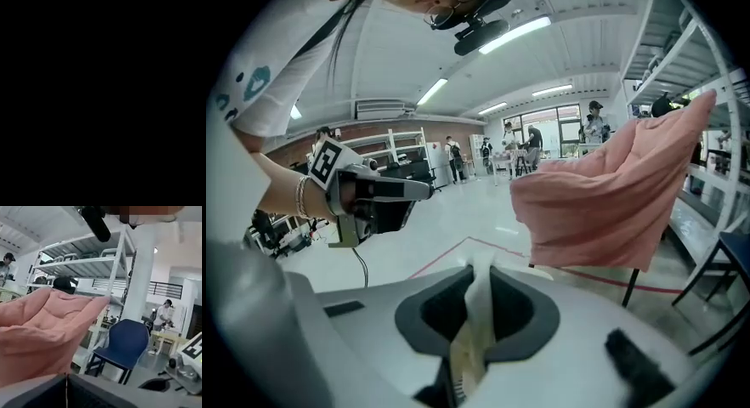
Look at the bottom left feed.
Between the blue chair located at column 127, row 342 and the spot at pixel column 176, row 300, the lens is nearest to the blue chair located at column 127, row 342.
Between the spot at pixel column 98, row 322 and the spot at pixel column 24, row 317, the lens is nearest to the spot at pixel column 24, row 317.
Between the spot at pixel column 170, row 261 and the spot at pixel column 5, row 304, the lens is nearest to the spot at pixel column 5, row 304.
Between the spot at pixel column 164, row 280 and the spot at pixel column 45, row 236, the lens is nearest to the spot at pixel column 45, row 236.
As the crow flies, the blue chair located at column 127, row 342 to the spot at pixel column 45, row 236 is 4.1 m.
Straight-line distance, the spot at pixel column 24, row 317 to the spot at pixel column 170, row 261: 8.6 m.
